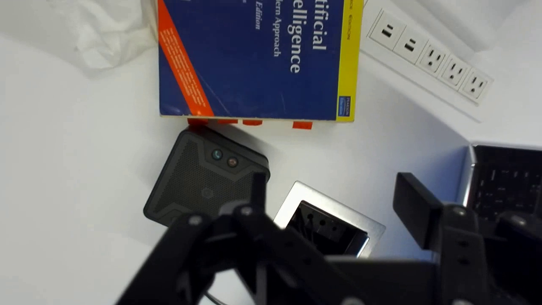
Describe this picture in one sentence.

A black robot gripper hovers over a white surface with a blue artificial intelligence textbook, a dark rugged-looking device with camera lenses, a silver-framed socket panel, a white power strip and part of a laptop keyboard.

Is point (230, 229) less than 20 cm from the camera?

yes

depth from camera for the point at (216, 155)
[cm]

38.0 cm

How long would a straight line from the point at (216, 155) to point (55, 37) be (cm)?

25.4 cm

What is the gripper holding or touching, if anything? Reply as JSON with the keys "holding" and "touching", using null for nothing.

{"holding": null, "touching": null}

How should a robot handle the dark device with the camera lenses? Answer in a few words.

Grip its edges gently, avoiding the lenses.

